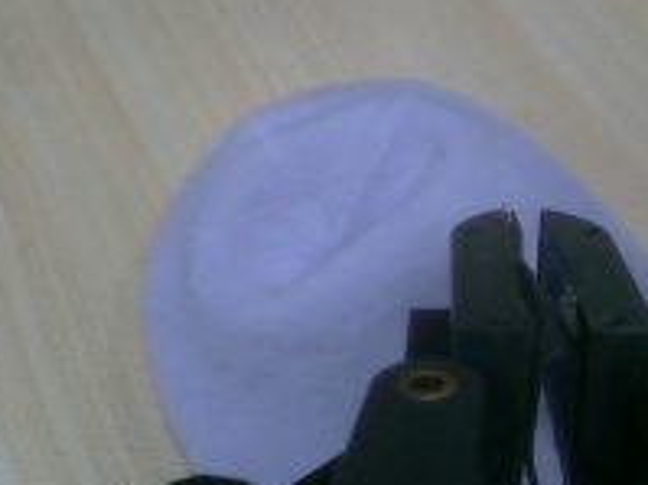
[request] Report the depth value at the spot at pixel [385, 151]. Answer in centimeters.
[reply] ~14.1 centimeters
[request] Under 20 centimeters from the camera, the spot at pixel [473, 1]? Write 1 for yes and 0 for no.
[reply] 1
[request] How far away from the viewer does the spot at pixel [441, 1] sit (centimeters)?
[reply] ~15.4 centimeters
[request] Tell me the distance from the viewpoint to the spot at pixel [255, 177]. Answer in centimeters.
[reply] ~14.3 centimeters
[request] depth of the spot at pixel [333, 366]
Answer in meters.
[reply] ~0.126 meters
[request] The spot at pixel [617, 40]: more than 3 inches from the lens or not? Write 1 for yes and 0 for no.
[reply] 1
